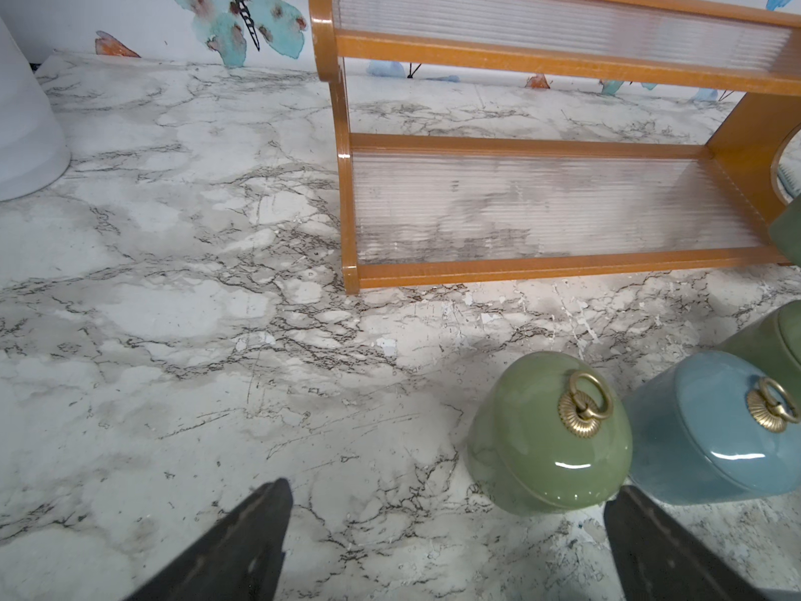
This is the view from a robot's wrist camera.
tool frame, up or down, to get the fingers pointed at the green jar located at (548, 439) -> To aim directly at the green jar located at (548, 439), the end effector must shift, in its own frame, down.
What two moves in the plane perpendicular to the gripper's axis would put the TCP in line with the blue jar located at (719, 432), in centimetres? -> To center the blue jar located at (719, 432) on the tool axis, the gripper moves 14.5 centimetres right and 4.9 centimetres down.
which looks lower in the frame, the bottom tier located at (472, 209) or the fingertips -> The fingertips are lower in the frame.
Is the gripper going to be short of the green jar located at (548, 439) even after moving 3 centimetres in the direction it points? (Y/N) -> Y
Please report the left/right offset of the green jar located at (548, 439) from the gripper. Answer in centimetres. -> 4.9 centimetres right to line up with the green jar located at (548, 439).
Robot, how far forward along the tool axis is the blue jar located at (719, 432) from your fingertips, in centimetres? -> Roughly 6.9 centimetres ahead of the tips.
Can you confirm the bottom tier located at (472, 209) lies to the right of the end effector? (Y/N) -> Y
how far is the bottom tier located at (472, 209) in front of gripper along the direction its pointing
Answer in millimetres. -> Roughly 295 millimetres.
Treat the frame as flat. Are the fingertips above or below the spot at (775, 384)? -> The fingertips appear below the spot at (775, 384) in the frame.
